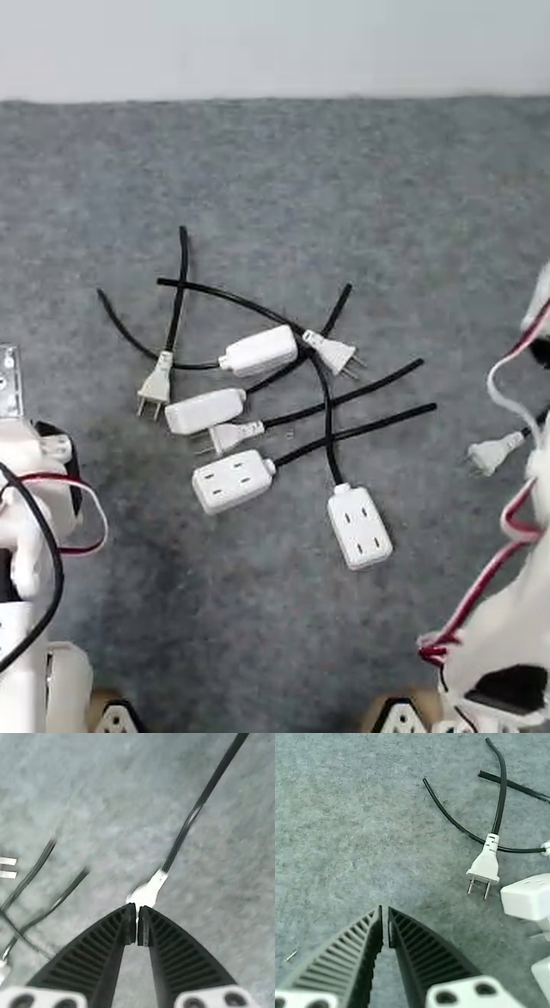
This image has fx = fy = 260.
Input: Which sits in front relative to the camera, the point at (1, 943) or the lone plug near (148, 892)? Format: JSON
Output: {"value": "lone plug near (148, 892)"}
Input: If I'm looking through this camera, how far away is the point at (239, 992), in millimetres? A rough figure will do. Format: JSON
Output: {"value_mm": 74}
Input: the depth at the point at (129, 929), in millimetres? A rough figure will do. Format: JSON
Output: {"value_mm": 118}
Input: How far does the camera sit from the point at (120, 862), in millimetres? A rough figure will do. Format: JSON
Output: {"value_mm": 222}
